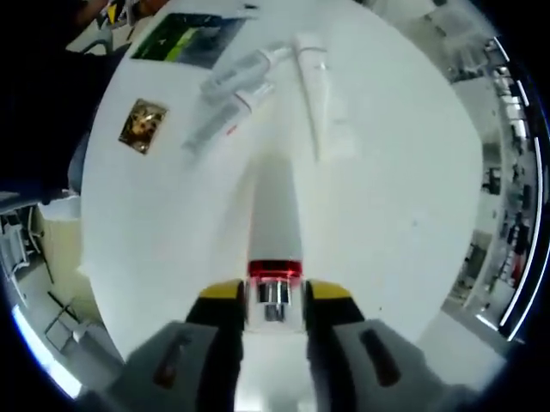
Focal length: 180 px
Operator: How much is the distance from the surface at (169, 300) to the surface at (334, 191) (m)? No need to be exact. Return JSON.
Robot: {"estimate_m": 0.30}
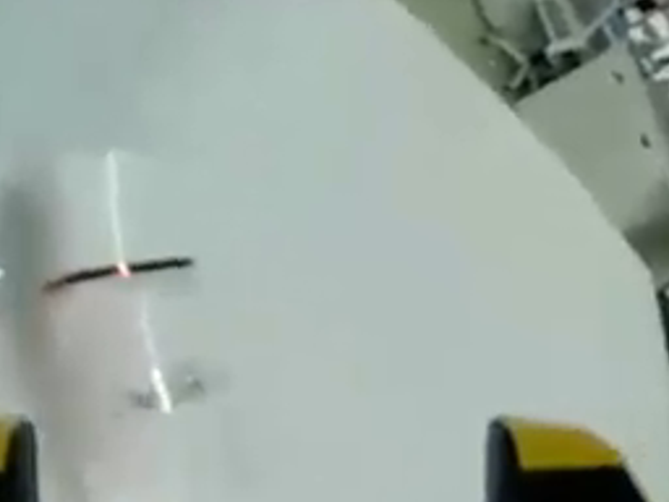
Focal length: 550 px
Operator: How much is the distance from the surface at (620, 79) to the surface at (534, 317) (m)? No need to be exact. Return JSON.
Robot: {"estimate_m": 2.42}
